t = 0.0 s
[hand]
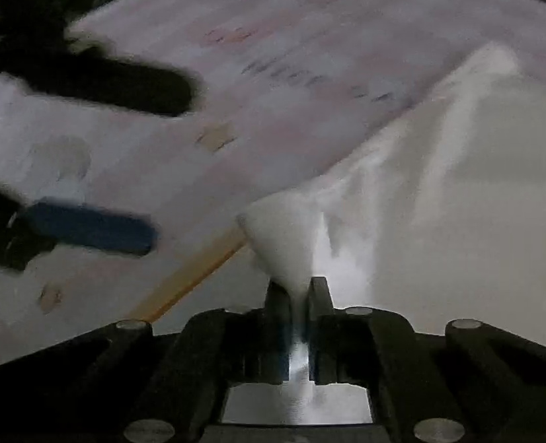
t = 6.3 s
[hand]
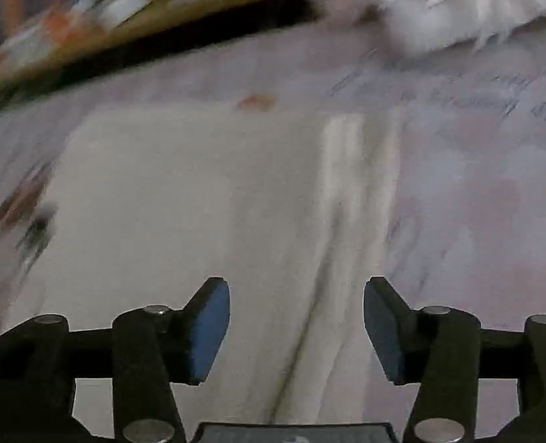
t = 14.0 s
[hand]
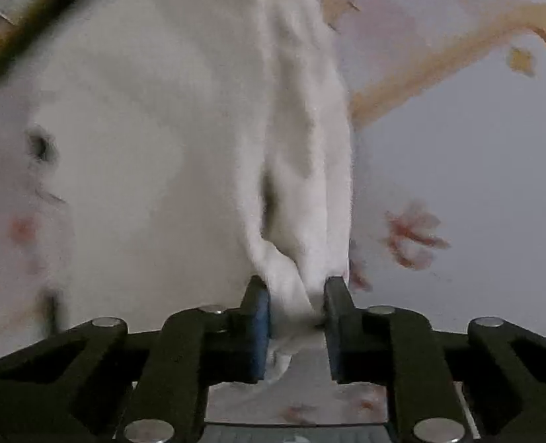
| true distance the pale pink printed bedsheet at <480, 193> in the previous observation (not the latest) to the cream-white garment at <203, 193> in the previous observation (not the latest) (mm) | 174 |
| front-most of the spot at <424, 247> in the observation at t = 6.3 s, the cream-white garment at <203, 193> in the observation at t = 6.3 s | spot at <424, 247> in the observation at t = 6.3 s |
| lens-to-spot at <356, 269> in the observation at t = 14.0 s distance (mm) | 201 |
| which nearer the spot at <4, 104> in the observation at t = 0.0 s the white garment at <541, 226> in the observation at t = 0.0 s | white garment at <541, 226> in the observation at t = 0.0 s |
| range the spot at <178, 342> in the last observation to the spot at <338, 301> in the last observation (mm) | 45 |
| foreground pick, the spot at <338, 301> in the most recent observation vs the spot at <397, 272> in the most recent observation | spot at <338, 301> in the most recent observation |
